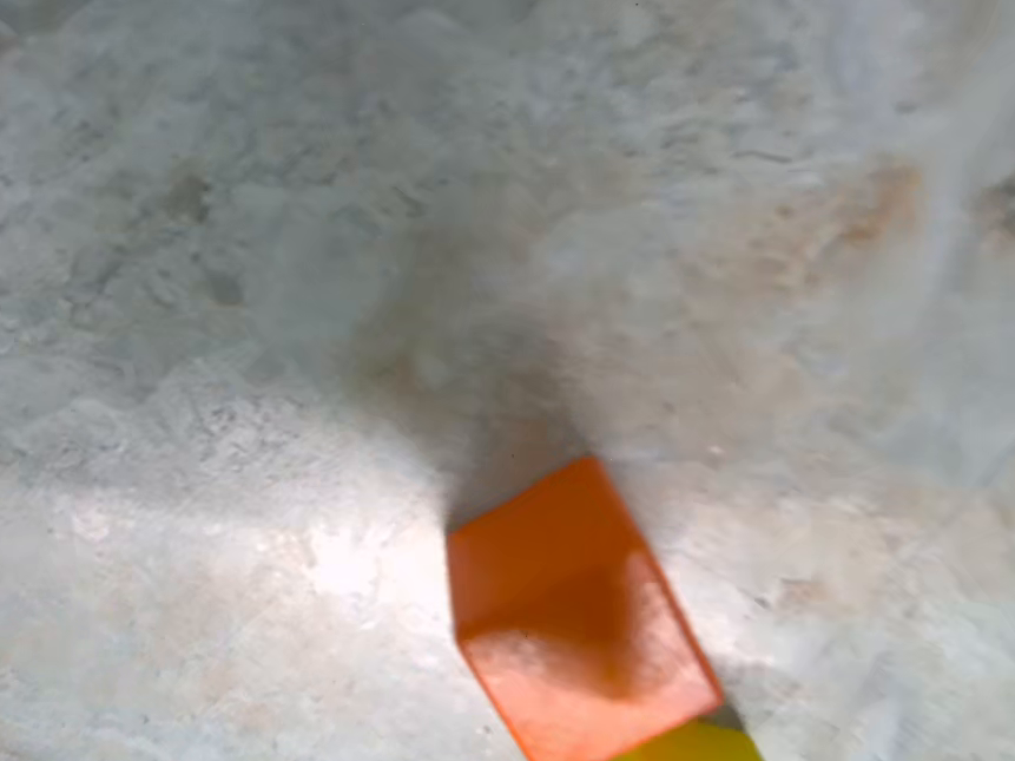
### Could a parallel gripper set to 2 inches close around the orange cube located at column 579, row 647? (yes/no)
yes

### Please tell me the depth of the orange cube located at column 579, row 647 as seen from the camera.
4 inches

